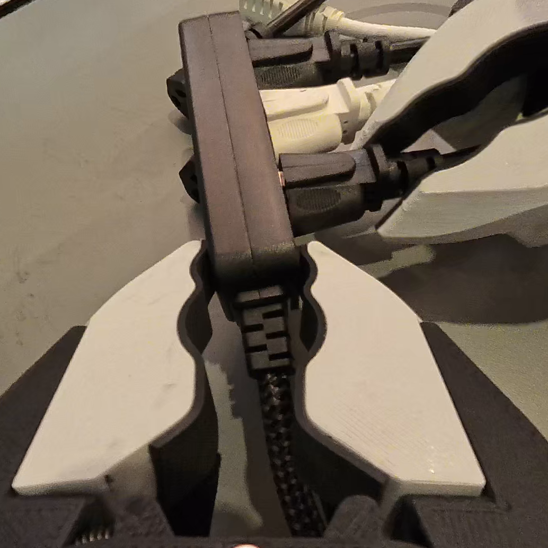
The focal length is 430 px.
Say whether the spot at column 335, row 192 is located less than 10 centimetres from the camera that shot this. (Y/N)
N
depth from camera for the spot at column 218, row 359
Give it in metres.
0.169
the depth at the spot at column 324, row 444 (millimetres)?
69
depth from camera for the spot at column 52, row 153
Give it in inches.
9.2
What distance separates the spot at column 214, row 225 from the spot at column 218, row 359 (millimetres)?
69
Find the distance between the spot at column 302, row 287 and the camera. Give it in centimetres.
12.4
